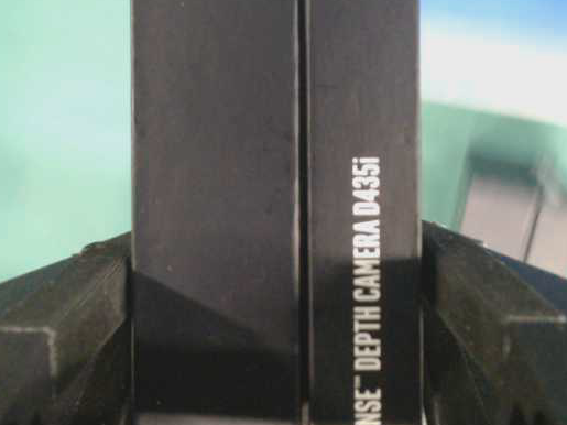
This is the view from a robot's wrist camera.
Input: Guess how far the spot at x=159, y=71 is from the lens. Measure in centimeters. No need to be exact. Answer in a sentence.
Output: The distance from the camera to the spot at x=159, y=71 is 11cm.
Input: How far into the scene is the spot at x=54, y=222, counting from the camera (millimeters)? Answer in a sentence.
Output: From the lens, the spot at x=54, y=222 is about 485mm away.
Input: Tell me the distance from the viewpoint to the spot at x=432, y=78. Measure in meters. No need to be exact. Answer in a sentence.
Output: In this image, the depth of the spot at x=432, y=78 is roughly 0.40m.
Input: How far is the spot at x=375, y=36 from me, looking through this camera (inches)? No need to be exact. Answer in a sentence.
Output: The z-distance from the camera to the spot at x=375, y=36 is 5in.
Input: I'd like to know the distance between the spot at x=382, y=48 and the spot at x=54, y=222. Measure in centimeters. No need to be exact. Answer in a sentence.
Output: The Euclidean distance from the spot at x=382, y=48 to the spot at x=54, y=222 measures 41cm.
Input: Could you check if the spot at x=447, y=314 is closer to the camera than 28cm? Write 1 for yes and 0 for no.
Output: 1
